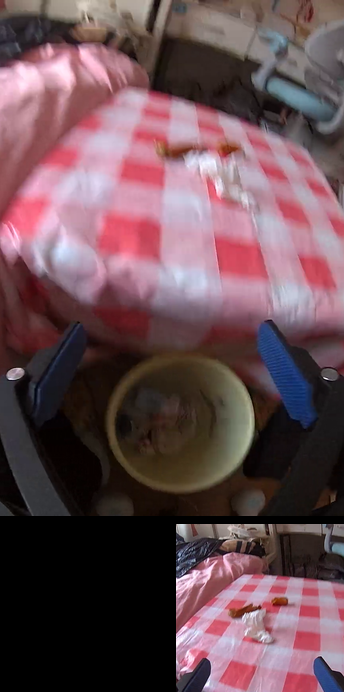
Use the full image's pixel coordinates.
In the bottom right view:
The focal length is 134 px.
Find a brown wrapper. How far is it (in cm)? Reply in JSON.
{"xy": [243, 611], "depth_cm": 35.2}
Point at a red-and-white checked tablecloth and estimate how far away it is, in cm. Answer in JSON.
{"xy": [305, 640], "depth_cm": 26.8}
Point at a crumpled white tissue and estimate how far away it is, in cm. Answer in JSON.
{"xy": [256, 626], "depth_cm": 29.6}
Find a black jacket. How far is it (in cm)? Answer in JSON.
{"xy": [190, 553], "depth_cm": 74.6}
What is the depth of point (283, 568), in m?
1.349
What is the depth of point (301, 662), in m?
0.229
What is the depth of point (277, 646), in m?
0.266
